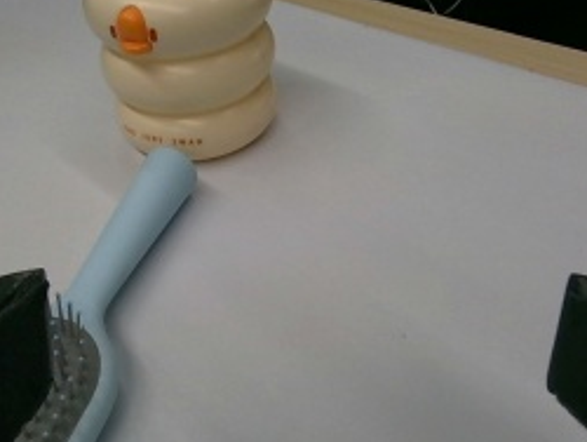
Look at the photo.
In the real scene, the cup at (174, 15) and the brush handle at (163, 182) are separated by 8.1 centimeters, point to point.
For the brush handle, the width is 2.4 centimeters.
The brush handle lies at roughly 26.5 centimeters from the camera.
